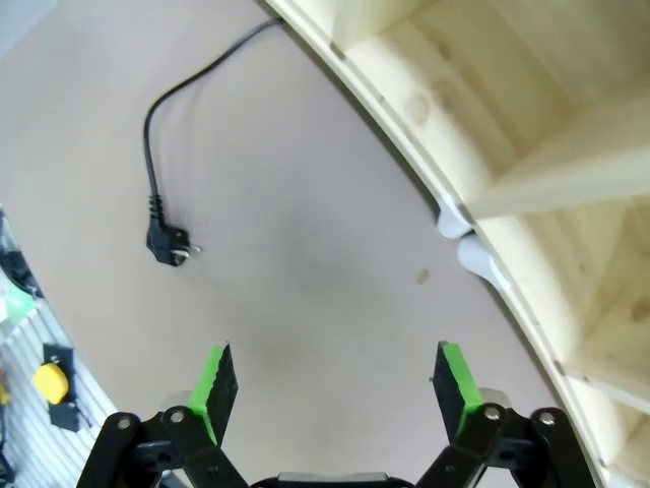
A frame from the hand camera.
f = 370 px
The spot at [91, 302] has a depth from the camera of 34.1 centimetres.
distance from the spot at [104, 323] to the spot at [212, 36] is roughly 33.8 centimetres
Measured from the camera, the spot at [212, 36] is 35.1 centimetres away.
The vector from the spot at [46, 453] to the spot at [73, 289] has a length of 43.7 centimetres.
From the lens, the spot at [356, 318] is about 35.8 centimetres away.
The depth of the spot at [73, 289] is 33.9 centimetres.
